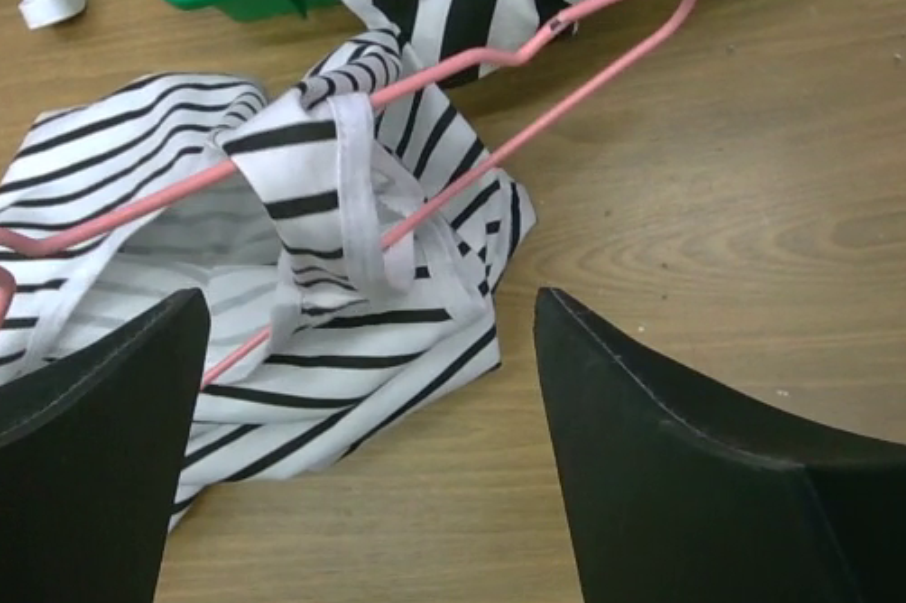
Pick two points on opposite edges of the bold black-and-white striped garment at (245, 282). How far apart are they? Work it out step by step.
True size: about 21.2 cm
Edge pixels: (165, 74), (317, 468)
Size in the image = sqrt((317 - 165)^2 + (468 - 74)^2) = 422 px
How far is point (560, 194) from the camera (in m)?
0.348
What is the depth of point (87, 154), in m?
0.372
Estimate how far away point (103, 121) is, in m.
0.375
